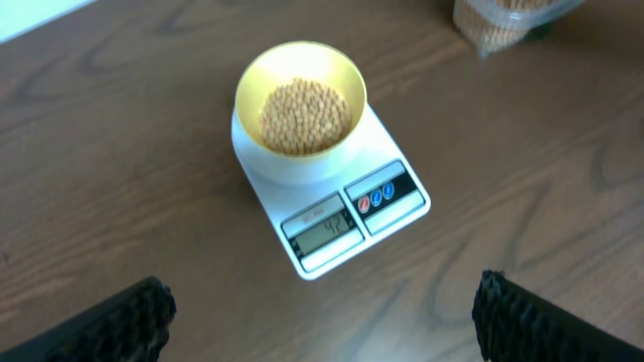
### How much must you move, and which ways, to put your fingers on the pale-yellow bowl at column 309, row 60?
1.5 cm to the left; 3.7 cm up; 27.7 cm forward

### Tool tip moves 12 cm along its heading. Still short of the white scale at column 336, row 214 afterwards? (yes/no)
yes

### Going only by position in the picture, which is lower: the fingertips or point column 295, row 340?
point column 295, row 340

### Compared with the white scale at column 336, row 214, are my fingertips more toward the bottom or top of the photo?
bottom

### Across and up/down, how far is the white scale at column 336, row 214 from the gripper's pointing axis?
1.2 cm to the right; 10.2 cm down

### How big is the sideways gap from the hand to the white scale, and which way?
1.2 cm to the right

